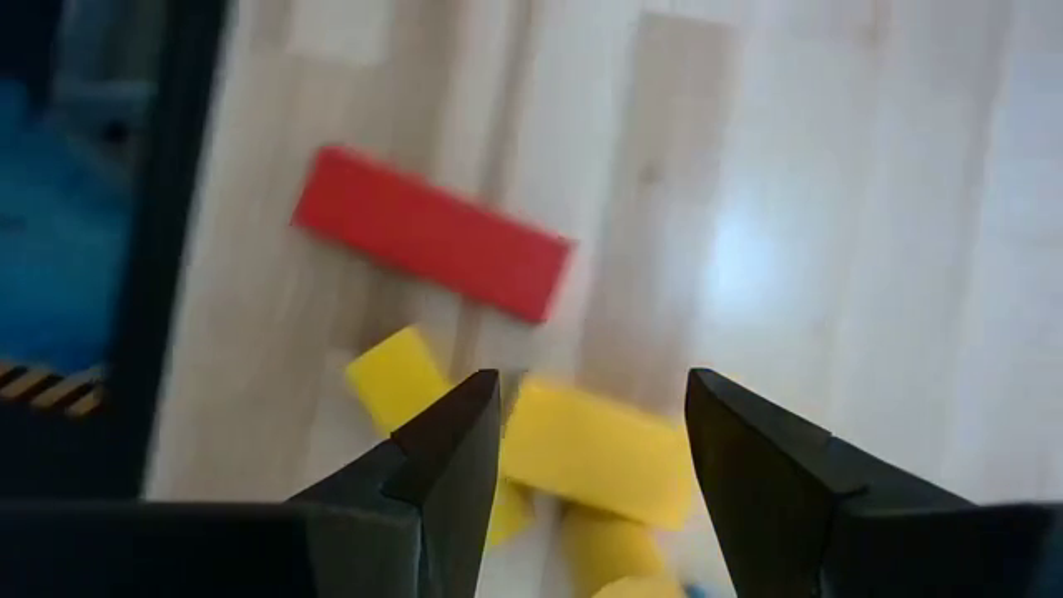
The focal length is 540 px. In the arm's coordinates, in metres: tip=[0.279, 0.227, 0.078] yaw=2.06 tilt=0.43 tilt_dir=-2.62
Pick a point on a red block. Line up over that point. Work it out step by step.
Red block: pixel (371, 206)
Going straight down, the gripper lands at: (573, 370)
Error right in the image ≈ -0.066 m
Error up in the image ≈ 0.053 m
Image right, in the arm's axes = (cos(yaw), sin(yaw)) = (cos(2.06), sin(2.06)) = (-0.470, 0.883)
Image up, in the arm's axes = (-sin(yaw), cos(yaw)) = (-0.883, -0.470)
Move = error right · image right + error up · image up = -0.066 · (-0.470, 0.883) + 0.053 · (-0.883, -0.470) = (-0.016, -0.083) m
Goal = tip + move = (0.279, 0.227) + (-0.016, -0.083) = (0.263, 0.144) m
Length of the move = √((-0.016)² + (-0.083)²) = 0.085 m
Already lined up (within 0.02 m)? 0.085 ≥ 0.02, so no
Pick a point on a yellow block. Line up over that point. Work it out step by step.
Yellow block: pixel (592, 450)
Going straight down, the gripper lands at: (573, 370)
Error right in the image ≈ 0.004 m
Error up in the image ≈ -0.022 m
Image right, in the arm's axes = (cos(yaw), sin(yaw)) = (cos(2.06), sin(2.06)) = (-0.470, 0.883)
Image up, in the arm's axes = (-sin(yaw), cos(yaw)) = (-0.883, -0.470)
Move = error right · image right + error up · image up = 0.004 · (-0.470, 0.883) + (-0.022) · (-0.883, -0.470) = (0.018, 0.014) m
Goal = tip + move = (0.279, 0.227) + (0.018, 0.014) = (0.297, 0.241) m
Length of the move = √(0.018² + 0.014²) = 0.023 m
Already lined up (within 0.02 m)? 0.023 ≥ 0.02, so no
